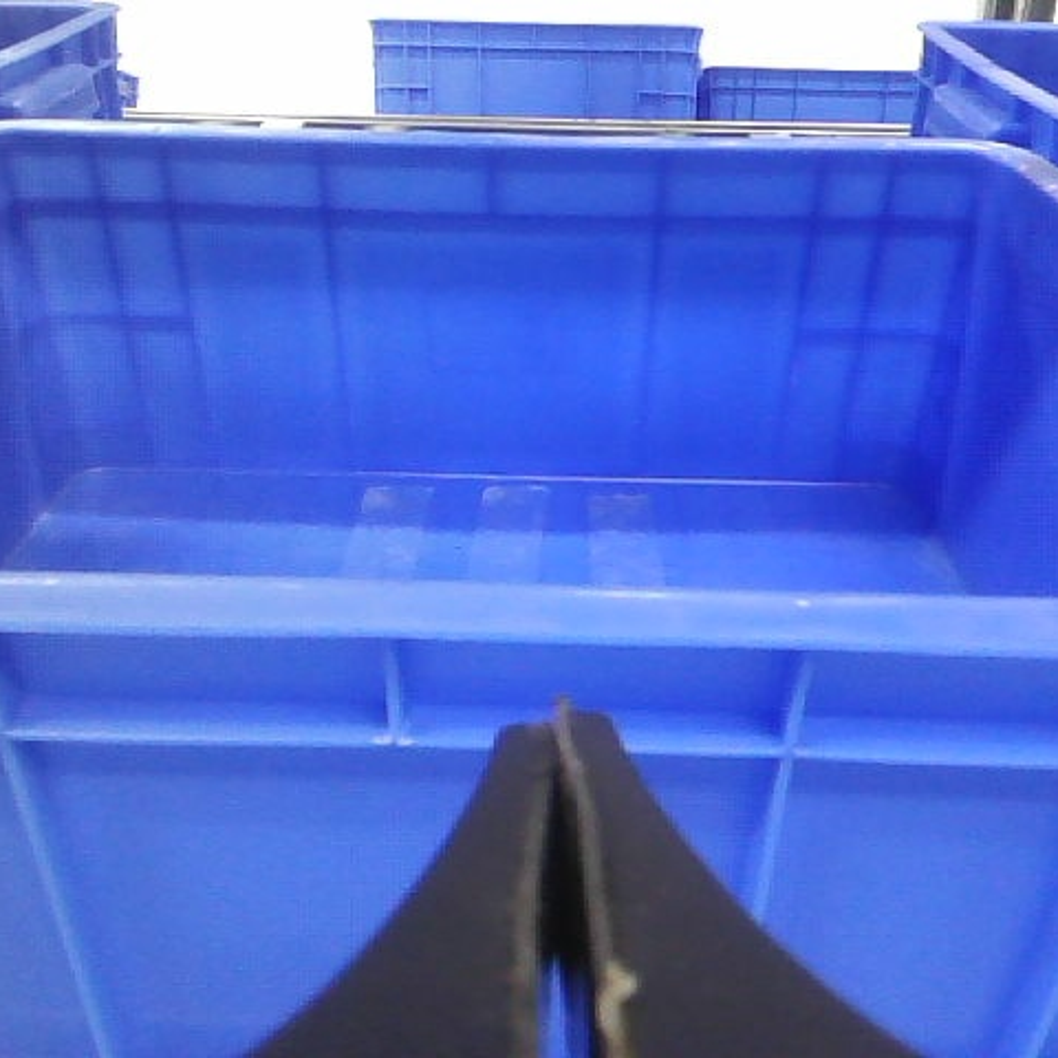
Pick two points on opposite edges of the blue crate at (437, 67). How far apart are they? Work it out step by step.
Real size ≈ 41.7 cm
Edge pixels: (374, 66), (696, 73)
Size in pixels = √((696 − 374)² + (73 − 66)²) = 322 px
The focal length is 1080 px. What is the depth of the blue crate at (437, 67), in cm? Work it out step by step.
Depth = focal length × real size ÷ size in pixels = 1080 × 41.7 ÷ 322 = 139.9 cm
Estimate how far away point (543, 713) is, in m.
0.188
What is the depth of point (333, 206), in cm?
44.9
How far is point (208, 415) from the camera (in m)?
0.501
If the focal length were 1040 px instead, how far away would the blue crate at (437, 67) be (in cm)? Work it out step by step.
Depth = focal length × real size ÷ size in pixels = 1040 × 41.7 ÷ 322 = 134.7 cm
